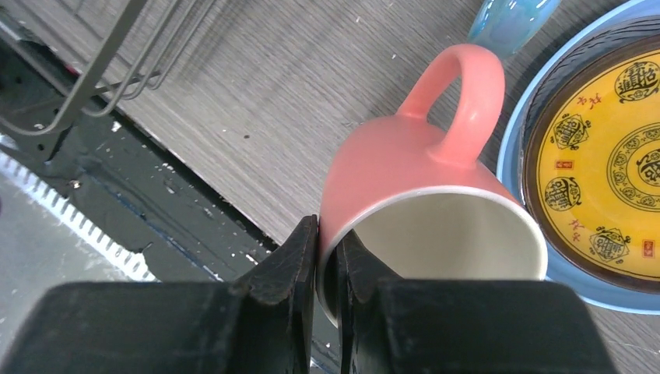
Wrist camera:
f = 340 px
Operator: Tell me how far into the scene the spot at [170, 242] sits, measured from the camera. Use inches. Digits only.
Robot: 12.2
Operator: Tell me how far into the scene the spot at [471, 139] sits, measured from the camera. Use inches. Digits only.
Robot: 3.9
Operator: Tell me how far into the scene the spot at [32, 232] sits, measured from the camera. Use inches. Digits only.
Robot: 13.2
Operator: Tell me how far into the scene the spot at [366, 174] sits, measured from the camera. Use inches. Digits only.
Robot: 4.5
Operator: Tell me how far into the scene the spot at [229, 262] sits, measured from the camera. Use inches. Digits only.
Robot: 12.0
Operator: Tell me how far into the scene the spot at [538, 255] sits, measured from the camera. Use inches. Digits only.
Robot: 4.4
